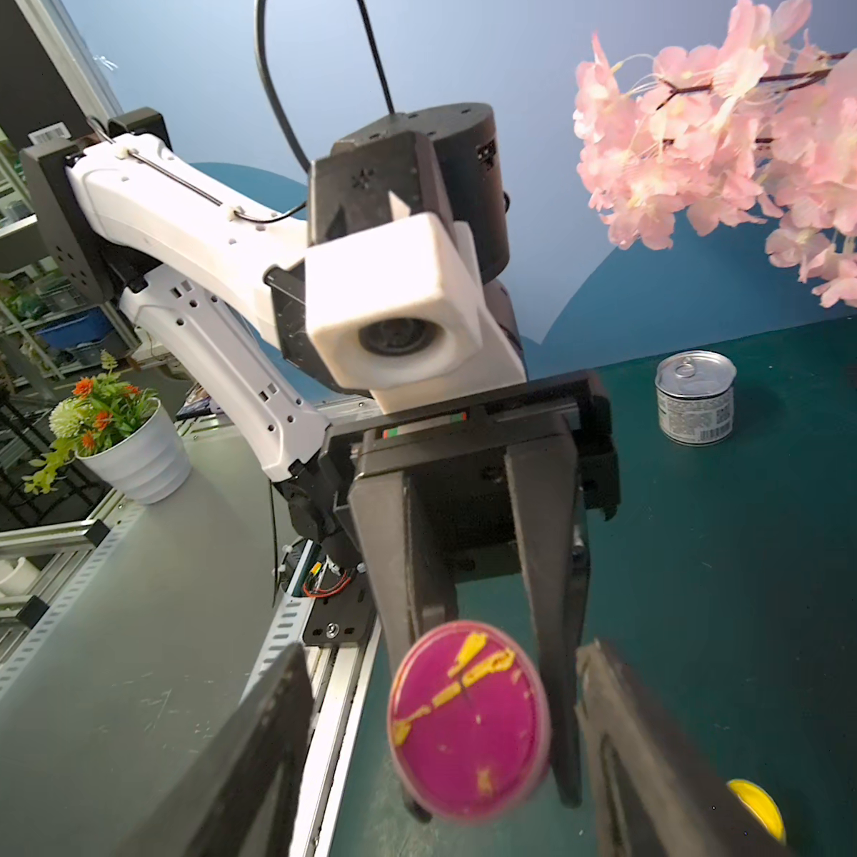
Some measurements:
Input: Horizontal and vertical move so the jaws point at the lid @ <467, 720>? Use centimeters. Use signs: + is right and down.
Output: [0.5, 0.7]
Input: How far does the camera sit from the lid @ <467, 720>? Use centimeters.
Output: 9.5
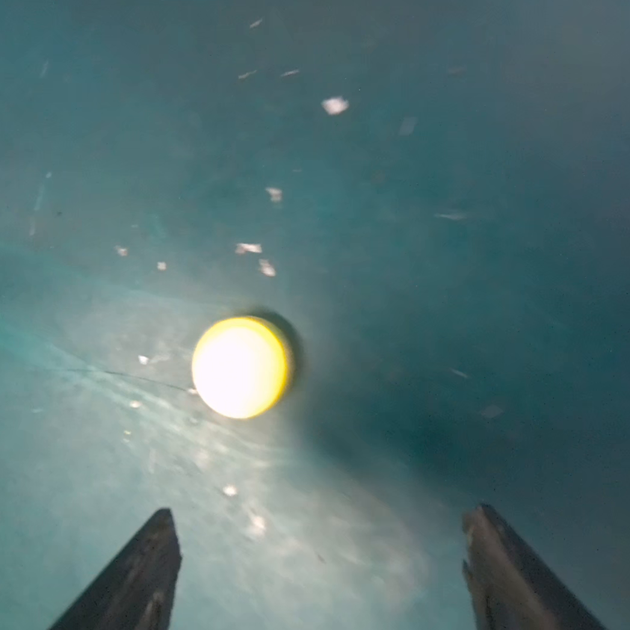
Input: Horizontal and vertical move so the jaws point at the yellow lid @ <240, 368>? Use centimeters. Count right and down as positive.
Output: [-2.6, -0.7]
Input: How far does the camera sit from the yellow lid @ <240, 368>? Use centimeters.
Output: 14.1
